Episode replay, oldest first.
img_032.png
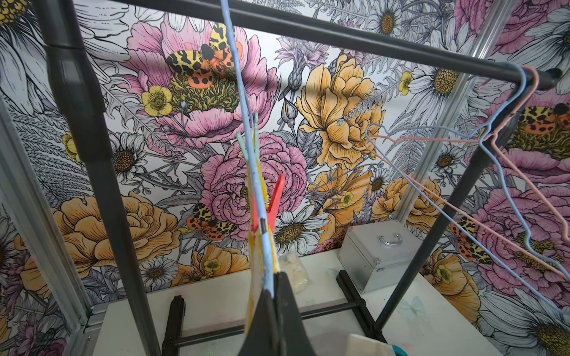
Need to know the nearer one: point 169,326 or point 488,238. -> point 169,326
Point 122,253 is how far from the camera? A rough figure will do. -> 251 millimetres
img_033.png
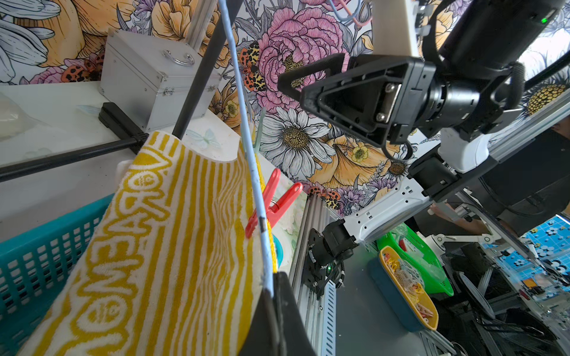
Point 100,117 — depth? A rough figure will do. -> 470 millimetres
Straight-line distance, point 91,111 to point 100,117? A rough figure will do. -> 29 millimetres
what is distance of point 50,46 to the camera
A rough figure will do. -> 426 millimetres
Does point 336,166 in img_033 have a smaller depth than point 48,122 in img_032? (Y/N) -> N
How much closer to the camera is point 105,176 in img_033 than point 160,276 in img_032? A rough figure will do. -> 230 millimetres
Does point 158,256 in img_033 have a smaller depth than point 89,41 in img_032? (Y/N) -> Y
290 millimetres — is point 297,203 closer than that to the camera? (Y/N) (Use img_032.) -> N
